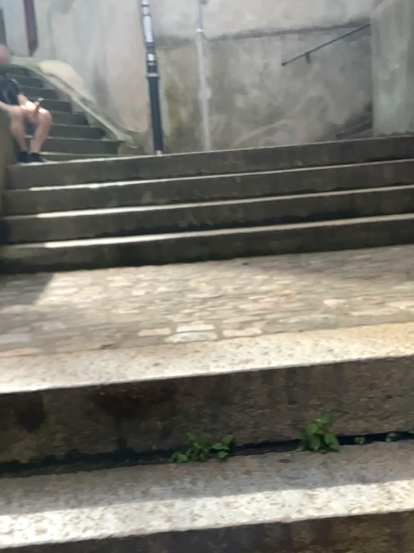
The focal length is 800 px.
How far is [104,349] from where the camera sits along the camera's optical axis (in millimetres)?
1818

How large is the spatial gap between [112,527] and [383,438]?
61 cm

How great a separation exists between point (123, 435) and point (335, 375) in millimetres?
436

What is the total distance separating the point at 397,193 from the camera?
467 cm

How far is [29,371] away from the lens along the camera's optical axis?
1642 mm

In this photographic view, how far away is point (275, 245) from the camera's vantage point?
14.3 ft

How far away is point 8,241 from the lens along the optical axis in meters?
4.40

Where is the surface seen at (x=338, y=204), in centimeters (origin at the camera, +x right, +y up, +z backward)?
(76, 41, -465)

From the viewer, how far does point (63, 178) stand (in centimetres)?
489

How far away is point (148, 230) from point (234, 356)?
9.83ft

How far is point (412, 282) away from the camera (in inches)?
101

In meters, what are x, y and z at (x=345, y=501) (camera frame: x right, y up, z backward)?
(0.23, -0.37, -1.31)

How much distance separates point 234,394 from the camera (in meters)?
1.57

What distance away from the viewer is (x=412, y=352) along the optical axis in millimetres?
1578

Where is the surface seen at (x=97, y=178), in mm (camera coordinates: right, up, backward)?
(-671, 596, -4911)
